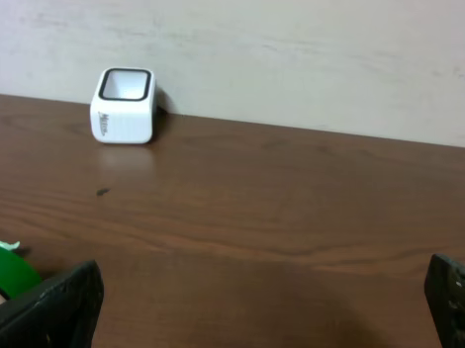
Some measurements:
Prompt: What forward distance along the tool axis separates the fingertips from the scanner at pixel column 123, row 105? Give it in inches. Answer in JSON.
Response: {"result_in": 15.0}

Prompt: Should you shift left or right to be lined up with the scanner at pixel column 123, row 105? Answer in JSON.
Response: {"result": "left"}

